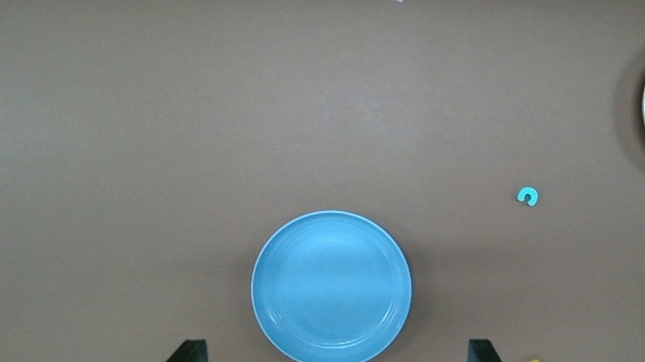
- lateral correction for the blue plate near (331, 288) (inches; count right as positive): -1.4
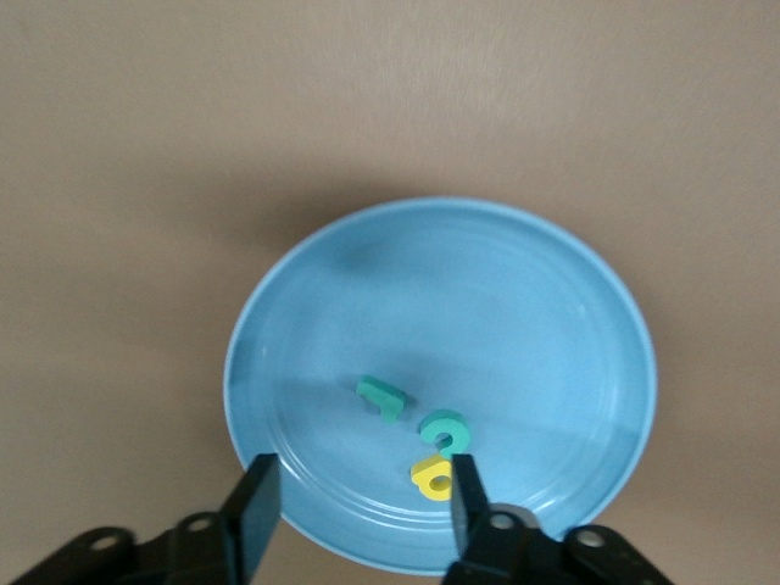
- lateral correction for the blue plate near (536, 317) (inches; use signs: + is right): 3.1
